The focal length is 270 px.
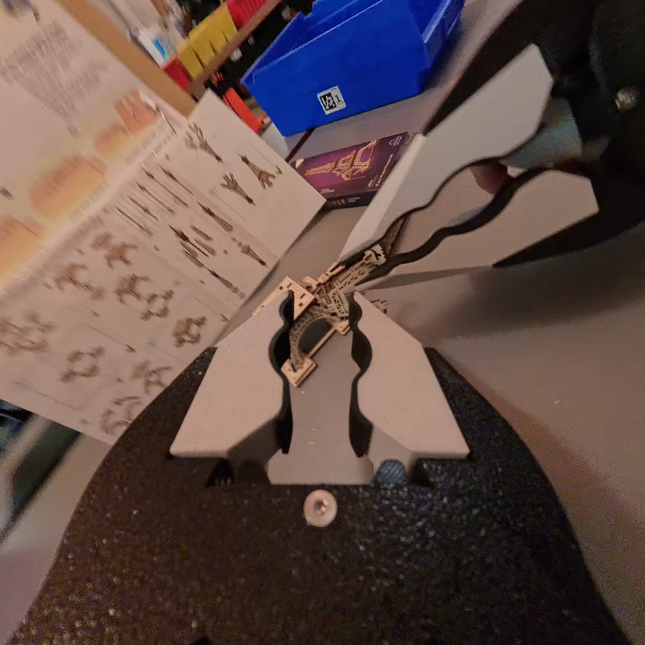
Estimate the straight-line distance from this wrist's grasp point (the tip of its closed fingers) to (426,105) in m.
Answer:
0.34

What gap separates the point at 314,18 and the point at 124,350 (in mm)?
642

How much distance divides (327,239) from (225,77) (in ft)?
6.04

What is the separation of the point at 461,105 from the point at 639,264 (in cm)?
14.6

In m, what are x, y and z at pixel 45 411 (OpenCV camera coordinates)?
(-0.227, 0.073, 0.222)

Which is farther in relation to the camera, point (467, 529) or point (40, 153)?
point (40, 153)

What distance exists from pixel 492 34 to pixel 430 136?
0.106 ft

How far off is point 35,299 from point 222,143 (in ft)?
0.76

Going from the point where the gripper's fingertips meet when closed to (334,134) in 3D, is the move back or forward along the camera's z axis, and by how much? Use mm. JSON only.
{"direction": "forward", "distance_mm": 265}

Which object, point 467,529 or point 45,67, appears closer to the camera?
point 467,529

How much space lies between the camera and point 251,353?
0.304ft

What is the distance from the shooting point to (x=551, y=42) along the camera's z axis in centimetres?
9.0

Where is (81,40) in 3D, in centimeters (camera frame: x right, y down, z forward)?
(-24.1, -28.2, 27.1)

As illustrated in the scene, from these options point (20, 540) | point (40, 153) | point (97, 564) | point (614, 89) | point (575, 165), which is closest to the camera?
point (97, 564)

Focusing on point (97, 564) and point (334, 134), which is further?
point (334, 134)

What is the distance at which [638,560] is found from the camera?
10.6cm

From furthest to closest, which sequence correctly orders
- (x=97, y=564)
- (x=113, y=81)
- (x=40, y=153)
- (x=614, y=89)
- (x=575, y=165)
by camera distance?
(x=113, y=81) → (x=40, y=153) → (x=575, y=165) → (x=614, y=89) → (x=97, y=564)

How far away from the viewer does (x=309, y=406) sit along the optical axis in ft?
0.69

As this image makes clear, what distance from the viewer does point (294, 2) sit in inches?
100.77

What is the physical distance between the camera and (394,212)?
12.0 cm

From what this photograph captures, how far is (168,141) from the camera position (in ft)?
0.99

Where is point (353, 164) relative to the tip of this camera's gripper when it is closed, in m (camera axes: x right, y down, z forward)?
(0.037, -0.170, 0.163)

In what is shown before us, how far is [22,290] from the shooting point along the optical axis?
0.24 meters

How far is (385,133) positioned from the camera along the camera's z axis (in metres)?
0.35

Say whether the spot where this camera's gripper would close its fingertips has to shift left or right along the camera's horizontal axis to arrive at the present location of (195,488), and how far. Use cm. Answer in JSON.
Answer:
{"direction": "left", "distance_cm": 2.6}

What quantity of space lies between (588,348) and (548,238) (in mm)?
77

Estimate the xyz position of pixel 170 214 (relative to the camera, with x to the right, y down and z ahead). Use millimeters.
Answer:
(-159, -112, 283)
